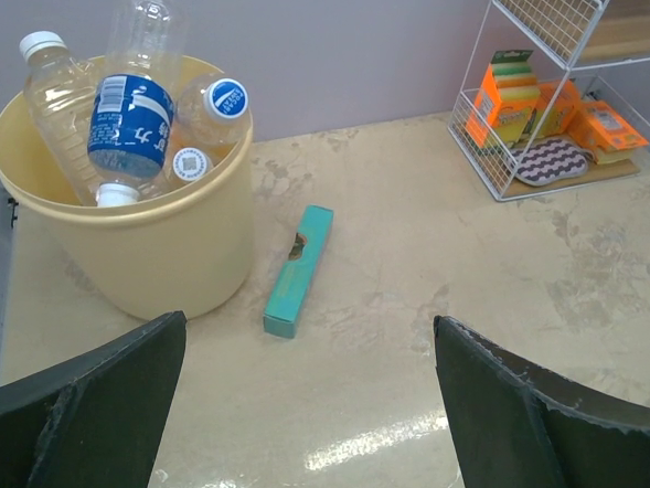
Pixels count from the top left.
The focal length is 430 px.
Give me the range from the camera to the spot at column 1, row 264.
About 23.6 inches from the camera.
What is the Euclidean distance between the spot at column 34, row 343 and the spot at column 163, row 407?
I get 20.3 inches.
Depth estimate for the spot at column 163, row 407, please.
I'd estimate 5.0 inches.
